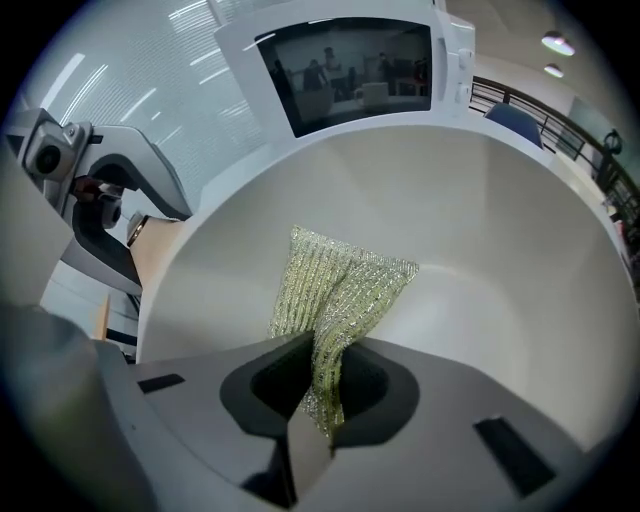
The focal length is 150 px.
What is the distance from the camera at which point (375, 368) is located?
0.06 metres

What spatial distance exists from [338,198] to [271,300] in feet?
0.32

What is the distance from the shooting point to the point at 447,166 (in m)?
0.08

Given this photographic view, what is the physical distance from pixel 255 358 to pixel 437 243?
5.98 inches

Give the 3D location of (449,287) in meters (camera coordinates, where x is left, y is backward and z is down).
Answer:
(-0.105, -0.103, 0.025)

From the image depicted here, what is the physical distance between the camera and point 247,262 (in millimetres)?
98

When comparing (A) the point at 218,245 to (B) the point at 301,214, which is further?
(B) the point at 301,214

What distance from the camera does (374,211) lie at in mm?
113

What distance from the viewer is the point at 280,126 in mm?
185

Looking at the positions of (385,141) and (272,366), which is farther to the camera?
(385,141)

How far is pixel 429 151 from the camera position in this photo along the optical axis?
0.258 feet

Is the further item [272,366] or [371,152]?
[371,152]

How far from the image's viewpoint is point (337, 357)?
85 mm

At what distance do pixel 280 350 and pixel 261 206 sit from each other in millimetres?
87

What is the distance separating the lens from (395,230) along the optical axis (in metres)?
0.12

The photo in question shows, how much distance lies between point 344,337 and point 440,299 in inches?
3.30

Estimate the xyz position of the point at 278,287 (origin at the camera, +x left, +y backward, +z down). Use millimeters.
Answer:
(36, -119, 25)
